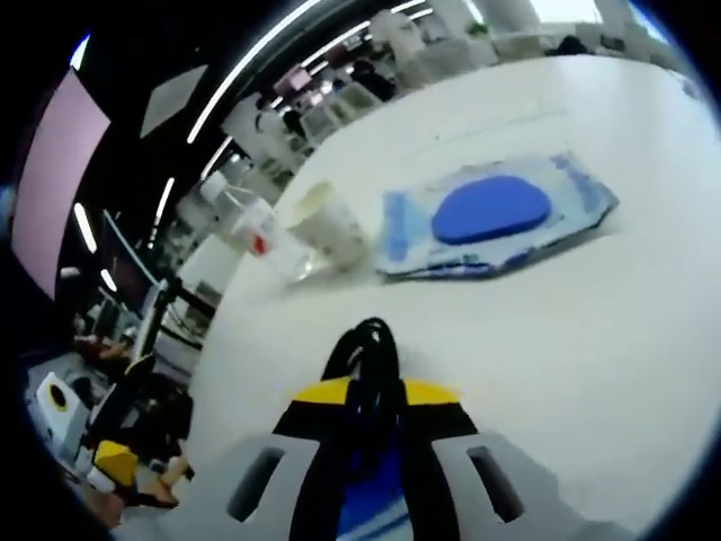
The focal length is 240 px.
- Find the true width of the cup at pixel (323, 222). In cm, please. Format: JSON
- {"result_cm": 5.2}
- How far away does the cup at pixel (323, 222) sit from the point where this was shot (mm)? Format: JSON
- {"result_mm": 213}
